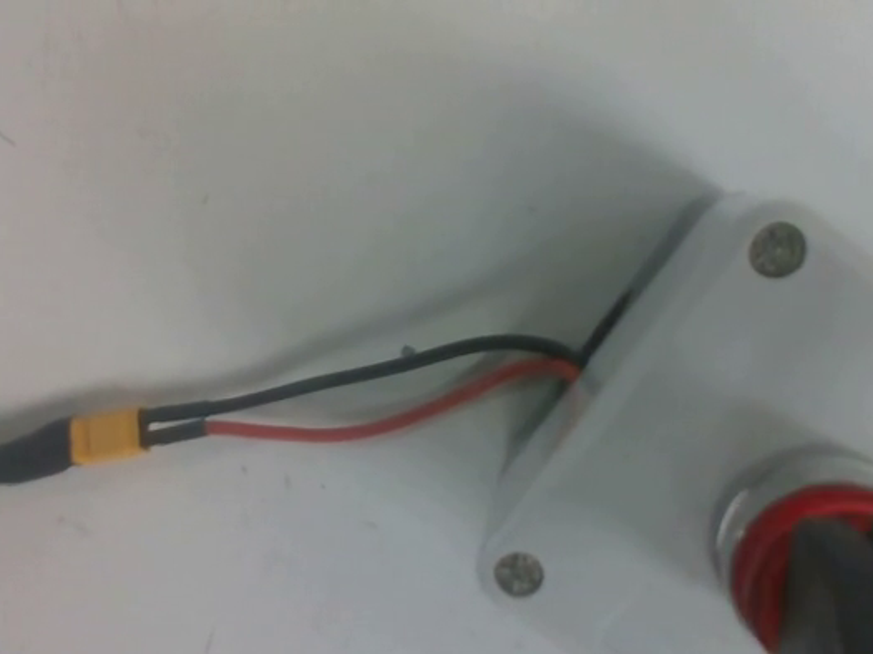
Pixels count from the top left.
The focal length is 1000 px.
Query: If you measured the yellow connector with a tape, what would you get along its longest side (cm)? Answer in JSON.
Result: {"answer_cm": 1.6}
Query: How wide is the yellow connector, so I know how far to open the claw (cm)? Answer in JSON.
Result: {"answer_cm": 1.0}
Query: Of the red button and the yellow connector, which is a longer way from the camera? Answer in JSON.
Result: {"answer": "yellow connector"}
